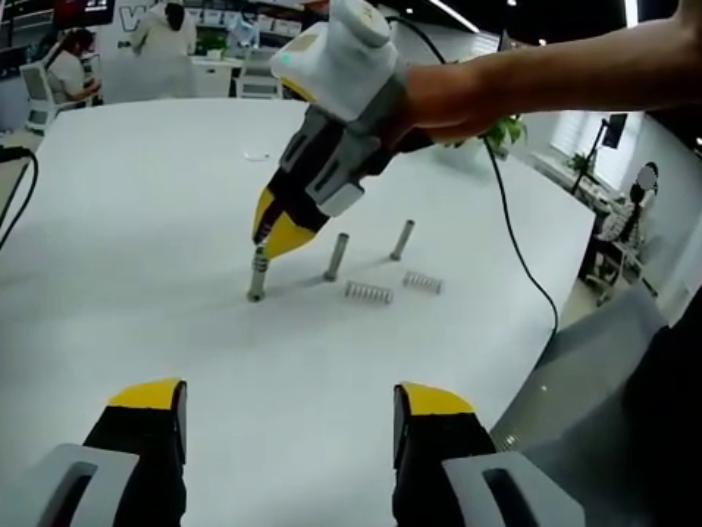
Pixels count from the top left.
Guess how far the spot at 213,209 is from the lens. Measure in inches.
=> 15.5 in
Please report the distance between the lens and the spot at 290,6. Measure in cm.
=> 420.9 cm
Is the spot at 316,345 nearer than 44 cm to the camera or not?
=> yes
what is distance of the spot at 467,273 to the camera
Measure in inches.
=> 17.7 in
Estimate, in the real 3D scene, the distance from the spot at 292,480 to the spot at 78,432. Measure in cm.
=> 16.0 cm
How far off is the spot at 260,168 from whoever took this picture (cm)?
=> 53.5 cm
